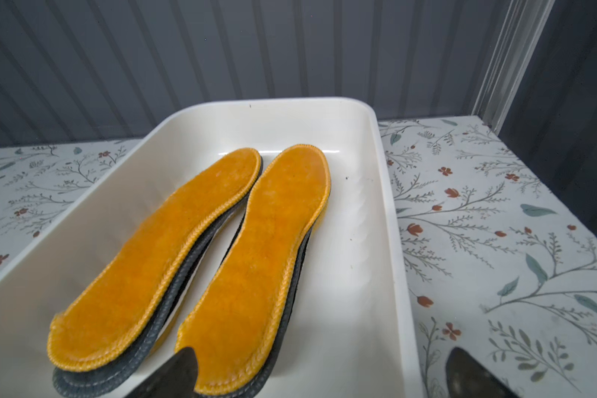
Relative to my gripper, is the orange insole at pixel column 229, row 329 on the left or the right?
left
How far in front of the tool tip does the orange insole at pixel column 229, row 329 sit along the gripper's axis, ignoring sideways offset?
about 1.9 inches
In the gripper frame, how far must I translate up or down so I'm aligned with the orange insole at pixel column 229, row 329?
down by 1.5 inches
